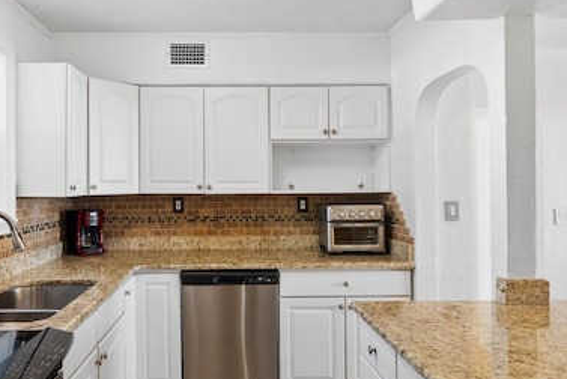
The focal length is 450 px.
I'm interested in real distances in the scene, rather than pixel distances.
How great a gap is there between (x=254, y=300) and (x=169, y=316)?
0.56m

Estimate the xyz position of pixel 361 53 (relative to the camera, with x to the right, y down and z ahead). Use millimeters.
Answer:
(545, -989, 3335)

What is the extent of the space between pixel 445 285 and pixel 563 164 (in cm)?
151

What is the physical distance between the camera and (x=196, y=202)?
3395mm

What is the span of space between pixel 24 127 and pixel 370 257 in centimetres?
234

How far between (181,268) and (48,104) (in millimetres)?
1279

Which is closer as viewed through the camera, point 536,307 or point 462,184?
point 536,307

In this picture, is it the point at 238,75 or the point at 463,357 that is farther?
the point at 238,75

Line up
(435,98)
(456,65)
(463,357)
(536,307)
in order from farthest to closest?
(435,98) > (456,65) > (536,307) > (463,357)

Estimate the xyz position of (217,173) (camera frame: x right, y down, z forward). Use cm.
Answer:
(-48, -11, 313)

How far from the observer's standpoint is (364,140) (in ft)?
10.8

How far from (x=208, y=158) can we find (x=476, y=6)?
1867 mm

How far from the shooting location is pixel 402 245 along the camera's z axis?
3165 mm

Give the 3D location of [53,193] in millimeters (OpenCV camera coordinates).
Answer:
(-1338, 22, 2437)

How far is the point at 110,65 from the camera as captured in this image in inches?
121

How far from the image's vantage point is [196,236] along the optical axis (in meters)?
3.40

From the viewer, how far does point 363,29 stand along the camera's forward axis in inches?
128

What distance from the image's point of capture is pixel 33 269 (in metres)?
2.50

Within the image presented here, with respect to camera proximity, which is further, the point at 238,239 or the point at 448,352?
the point at 238,239

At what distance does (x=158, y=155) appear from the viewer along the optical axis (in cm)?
307

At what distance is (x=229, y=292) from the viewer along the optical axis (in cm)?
283

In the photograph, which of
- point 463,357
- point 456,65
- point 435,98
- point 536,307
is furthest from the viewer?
point 435,98

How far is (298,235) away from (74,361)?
6.93ft
